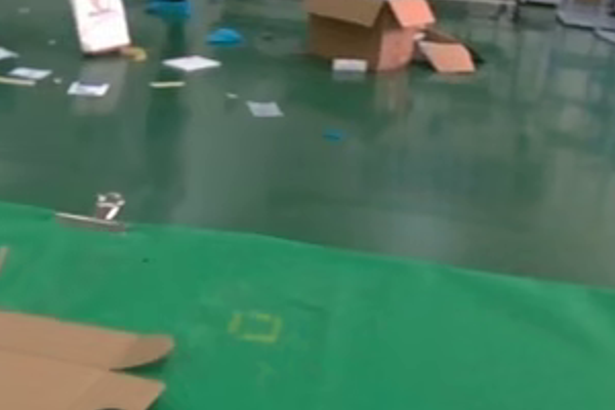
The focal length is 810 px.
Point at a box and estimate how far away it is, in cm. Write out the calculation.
Position in the image: (351, 25)
Endpoints: (307, 24), (415, 35)
Size in the image = sqrt((415 - 307)^2 + (35 - 24)^2) = 109 px
True size ≈ 60.2 cm
Depth = focal length * true size / size in the image = 810 * 60.2 / 109 = 447.4 cm
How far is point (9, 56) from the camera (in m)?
3.979
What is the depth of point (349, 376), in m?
0.597
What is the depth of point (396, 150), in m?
3.391
